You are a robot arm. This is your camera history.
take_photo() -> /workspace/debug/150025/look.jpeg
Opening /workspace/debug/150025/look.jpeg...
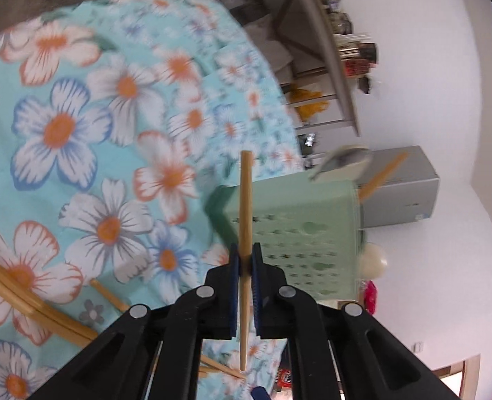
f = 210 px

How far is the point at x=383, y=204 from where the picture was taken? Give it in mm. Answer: 1772
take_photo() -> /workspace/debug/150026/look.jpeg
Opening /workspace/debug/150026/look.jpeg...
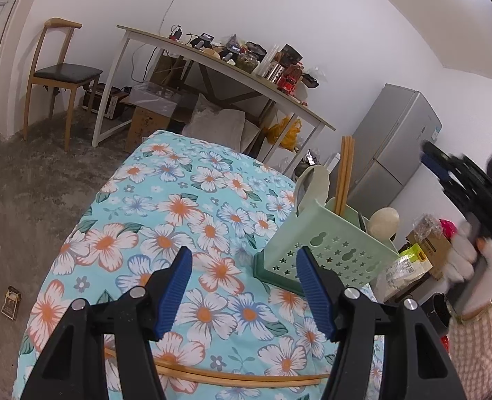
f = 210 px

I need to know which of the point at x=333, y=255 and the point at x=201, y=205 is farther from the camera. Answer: point at x=201, y=205
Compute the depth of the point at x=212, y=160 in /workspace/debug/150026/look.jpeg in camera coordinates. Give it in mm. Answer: 442
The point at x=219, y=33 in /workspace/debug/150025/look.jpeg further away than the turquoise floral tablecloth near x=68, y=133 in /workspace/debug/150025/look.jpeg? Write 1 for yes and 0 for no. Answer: 1
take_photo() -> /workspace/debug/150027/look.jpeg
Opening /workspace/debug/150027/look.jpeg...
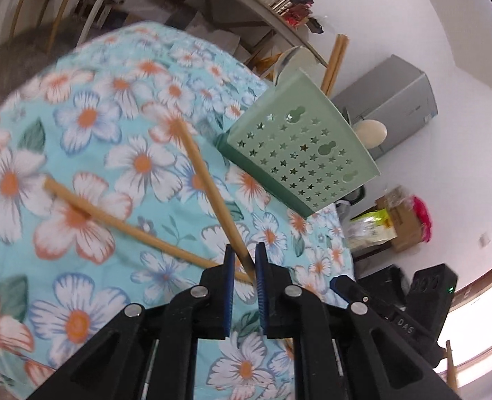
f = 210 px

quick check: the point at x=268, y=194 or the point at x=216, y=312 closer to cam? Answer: point at x=216, y=312
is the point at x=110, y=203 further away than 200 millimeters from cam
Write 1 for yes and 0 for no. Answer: 0
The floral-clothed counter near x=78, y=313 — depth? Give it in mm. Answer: 79
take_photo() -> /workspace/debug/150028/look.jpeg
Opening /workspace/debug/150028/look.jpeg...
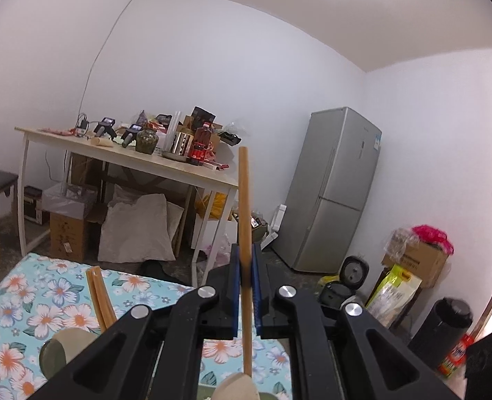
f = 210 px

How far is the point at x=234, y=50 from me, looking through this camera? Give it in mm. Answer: 1859
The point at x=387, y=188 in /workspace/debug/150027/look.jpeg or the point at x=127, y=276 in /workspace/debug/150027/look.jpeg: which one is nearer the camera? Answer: point at x=127, y=276 in /workspace/debug/150027/look.jpeg
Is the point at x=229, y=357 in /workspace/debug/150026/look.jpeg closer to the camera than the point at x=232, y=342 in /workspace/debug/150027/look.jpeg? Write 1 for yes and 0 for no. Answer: 0
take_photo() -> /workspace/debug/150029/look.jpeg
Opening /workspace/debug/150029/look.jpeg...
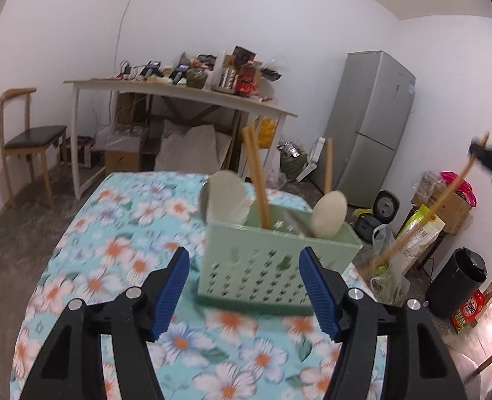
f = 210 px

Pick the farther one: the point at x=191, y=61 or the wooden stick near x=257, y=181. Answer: point at x=191, y=61
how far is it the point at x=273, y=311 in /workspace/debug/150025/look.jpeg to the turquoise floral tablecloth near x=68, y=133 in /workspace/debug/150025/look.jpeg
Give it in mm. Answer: 134
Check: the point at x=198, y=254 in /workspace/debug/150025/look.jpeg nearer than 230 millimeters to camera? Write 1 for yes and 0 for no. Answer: 1
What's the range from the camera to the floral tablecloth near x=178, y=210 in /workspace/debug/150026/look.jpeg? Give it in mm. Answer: 284
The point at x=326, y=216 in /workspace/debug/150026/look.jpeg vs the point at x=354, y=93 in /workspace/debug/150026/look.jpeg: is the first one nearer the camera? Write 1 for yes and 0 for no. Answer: 1
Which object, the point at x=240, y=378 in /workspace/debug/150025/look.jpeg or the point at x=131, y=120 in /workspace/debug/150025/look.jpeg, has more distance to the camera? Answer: point at x=240, y=378 in /workspace/debug/150025/look.jpeg
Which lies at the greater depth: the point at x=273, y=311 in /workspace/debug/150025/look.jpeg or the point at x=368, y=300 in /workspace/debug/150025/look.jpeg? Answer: point at x=368, y=300 in /workspace/debug/150025/look.jpeg
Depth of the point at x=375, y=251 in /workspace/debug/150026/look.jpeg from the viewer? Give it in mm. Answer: 250
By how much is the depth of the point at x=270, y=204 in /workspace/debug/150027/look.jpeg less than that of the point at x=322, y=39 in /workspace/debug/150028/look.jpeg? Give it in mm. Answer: 1780
